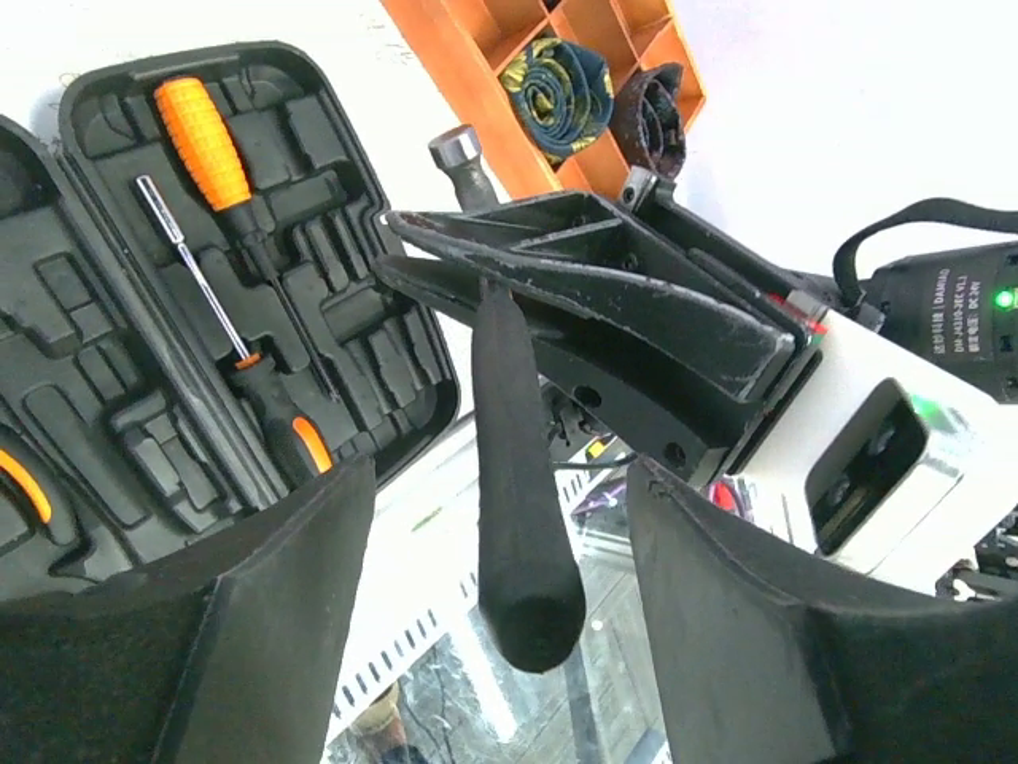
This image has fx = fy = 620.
Q1. Drag the orange screwdriver handle near (193, 120) horizontally toward the nearest side edge of the frame. Which of its sides is at the back, left or right?
A1. Right.

Q2. Does the orange screwdriver handle near (193, 120) lie within pixel columns width / 2 to width?
A2. No.

